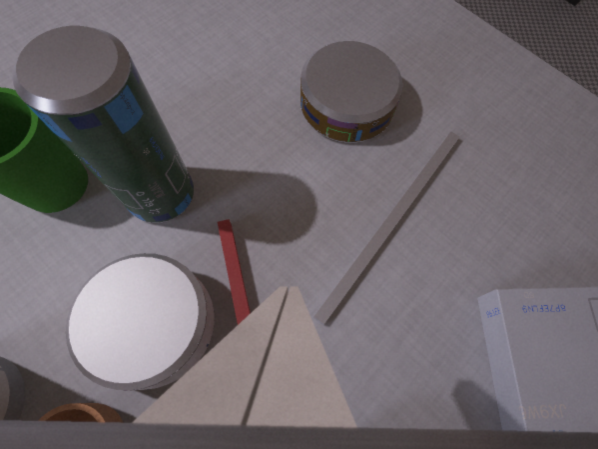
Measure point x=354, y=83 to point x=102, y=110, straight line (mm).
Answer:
197
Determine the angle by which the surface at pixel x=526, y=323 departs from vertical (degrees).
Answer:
90
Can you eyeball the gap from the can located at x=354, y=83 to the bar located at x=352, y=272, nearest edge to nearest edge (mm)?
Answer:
47
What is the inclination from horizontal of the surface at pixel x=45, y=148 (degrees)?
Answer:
88
